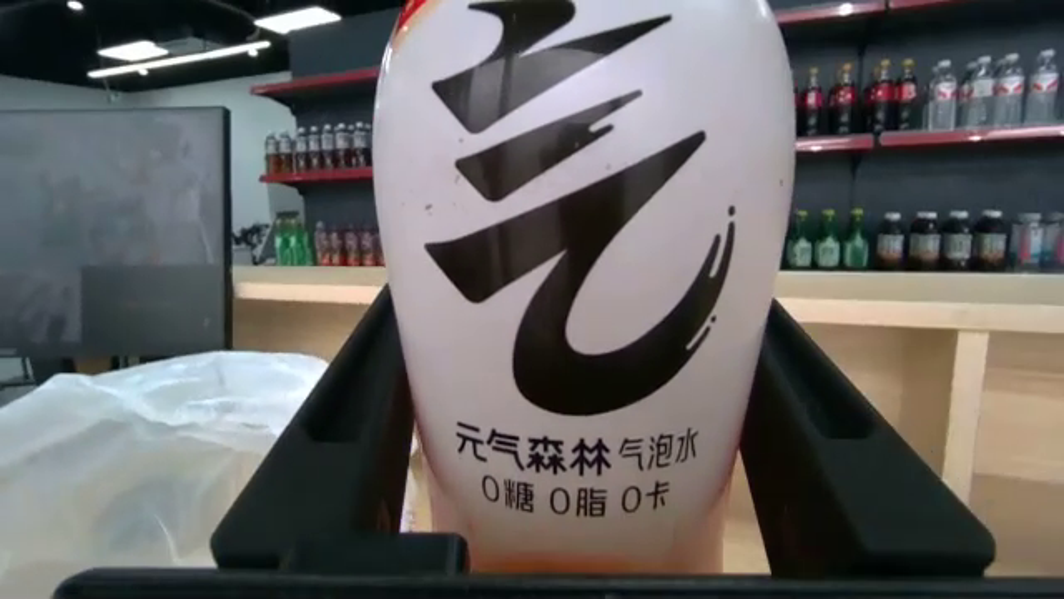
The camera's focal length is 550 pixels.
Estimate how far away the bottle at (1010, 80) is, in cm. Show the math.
Actual span ≈ 20.3 cm
Endpoints: (1007, 124), (1012, 53)
Span in pixels = √((1012 − 1007)² + (124 − 53)²) = 71 px
Depth = focal length × actual span ÷ span in pixels = 550 × 20.3 ÷ 71 = 157.3 cm
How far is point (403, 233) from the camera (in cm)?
7.5
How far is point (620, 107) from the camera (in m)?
0.063
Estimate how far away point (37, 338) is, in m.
0.616
